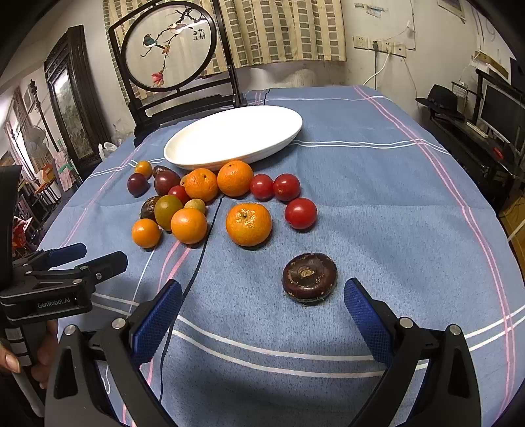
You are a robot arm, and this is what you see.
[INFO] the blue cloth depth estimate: 16.9 cm.
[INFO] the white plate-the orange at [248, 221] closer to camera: The orange.
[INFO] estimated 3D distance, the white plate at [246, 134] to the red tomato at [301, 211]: 25.3 cm.
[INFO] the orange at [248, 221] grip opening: 4.2 cm.
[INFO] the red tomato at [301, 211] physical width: 3.0 cm.
